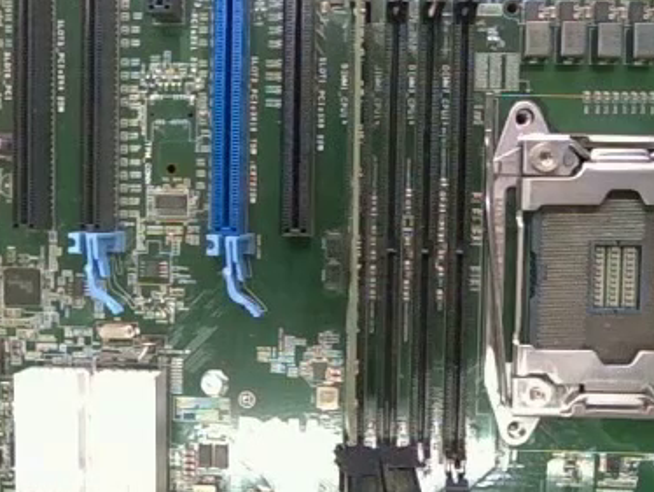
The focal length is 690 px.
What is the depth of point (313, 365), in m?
0.213
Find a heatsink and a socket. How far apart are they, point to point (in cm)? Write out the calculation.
Heatsink: at (86, 431), depth ≈ 20.5 cm
Socket: at (616, 275), depth ≈ 20.5 cm
Difference in the image plane ≈ 16.5 cm
Depth difference = 20.5 - 20.5 = 0.0 cm
Total distance = sqrt(difference in the image plane^2 + depth difference^2) = sqrt(16.5^2 + 0.0^2) = 16.5 cm
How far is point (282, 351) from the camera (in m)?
0.213
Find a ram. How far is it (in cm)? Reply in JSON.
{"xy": [355, 210], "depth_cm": 20.6}
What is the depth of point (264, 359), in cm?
21.4
